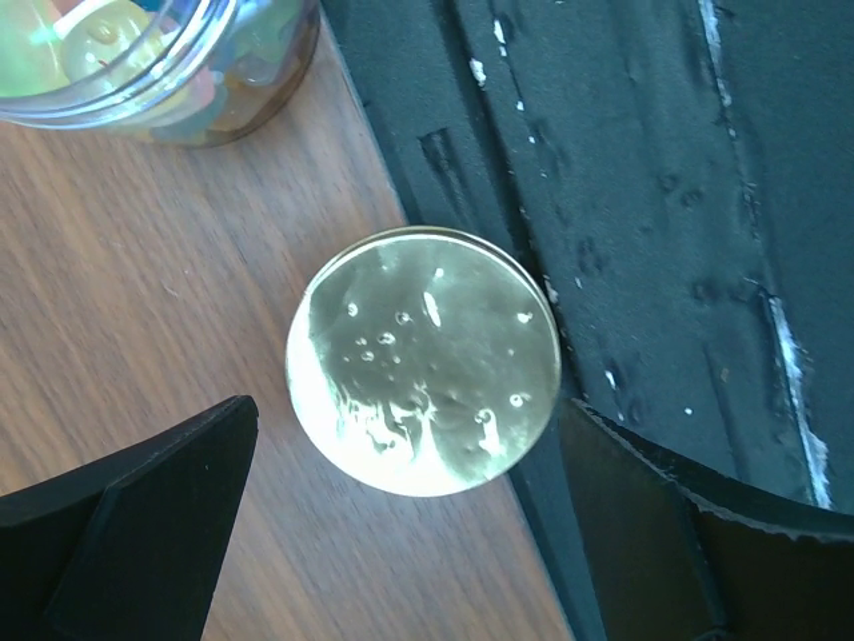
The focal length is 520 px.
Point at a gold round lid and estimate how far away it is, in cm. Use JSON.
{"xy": [422, 361], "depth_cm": 15.3}
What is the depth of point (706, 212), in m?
0.150
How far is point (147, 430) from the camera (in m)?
0.174
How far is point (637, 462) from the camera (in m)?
0.096
